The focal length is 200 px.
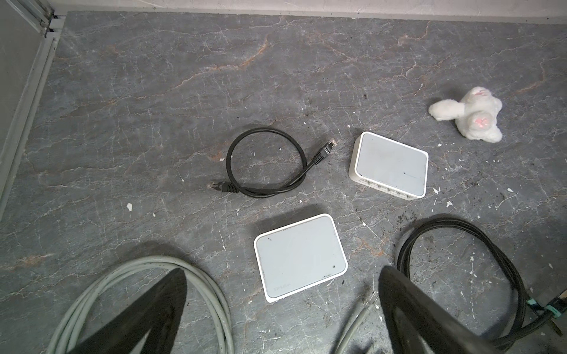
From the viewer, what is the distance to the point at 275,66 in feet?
1.130

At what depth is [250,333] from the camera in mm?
231

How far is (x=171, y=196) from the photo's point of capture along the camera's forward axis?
269 mm

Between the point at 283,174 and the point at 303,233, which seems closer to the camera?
the point at 303,233

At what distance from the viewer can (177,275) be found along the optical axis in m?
0.089

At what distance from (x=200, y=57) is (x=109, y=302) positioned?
13.55 inches

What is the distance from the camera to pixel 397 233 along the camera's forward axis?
27.9 centimetres

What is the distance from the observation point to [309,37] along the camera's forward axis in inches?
14.53

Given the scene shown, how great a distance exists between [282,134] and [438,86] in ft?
1.007

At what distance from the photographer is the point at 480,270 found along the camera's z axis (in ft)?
0.896

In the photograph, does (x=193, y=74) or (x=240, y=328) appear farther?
(x=193, y=74)

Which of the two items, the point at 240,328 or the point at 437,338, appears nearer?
the point at 437,338

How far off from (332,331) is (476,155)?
1.118ft

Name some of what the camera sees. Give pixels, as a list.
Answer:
- short black patch cable [263,162]

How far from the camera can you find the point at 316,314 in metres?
0.242

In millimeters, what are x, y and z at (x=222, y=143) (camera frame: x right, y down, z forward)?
(-89, -34, 296)

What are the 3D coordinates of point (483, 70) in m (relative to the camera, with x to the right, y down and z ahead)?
(0.388, -0.175, 0.381)

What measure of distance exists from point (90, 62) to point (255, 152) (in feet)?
0.994
